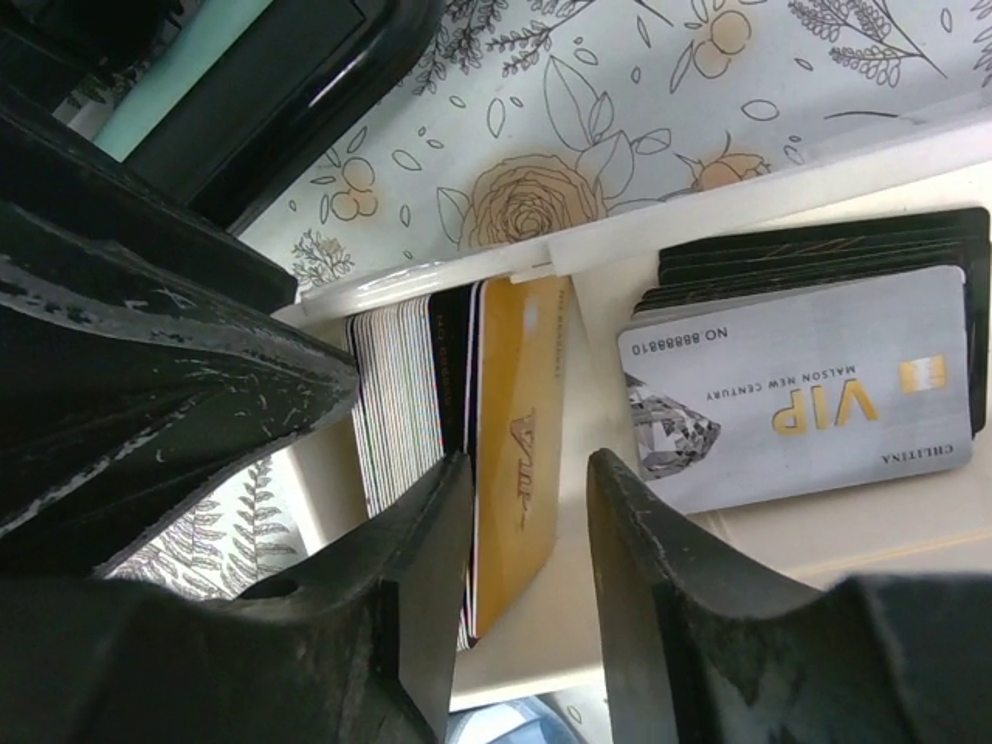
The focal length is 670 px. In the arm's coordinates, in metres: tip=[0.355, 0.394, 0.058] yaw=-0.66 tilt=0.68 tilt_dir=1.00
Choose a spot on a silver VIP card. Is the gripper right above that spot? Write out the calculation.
Silver VIP card: at (797, 388)
Where the gripper would land: (533, 440)
Gap right in the image ≈ 0.068 m
Gap up in the image ≈ 0.010 m
Image right, in the arm's axes = (cos(yaw), sin(yaw)) = (cos(-0.66), sin(-0.66)) = (0.790, -0.613)
Image up, in the arm's axes = (-sin(yaw), cos(yaw)) = (0.613, 0.790)
Move = gap right × image right + gap up × image up = 0.068 × (0.790, -0.613) + 0.010 × (0.613, 0.790) = (0.060, -0.034) m
New position = tip + move = (0.355, 0.394) + (0.060, -0.034) = (0.415, 0.360) m
Distance to move = √(0.060² + (-0.034)²) = 0.069 m
Lined up (within 0.02 m)? 0.069 ≥ 0.02, so no
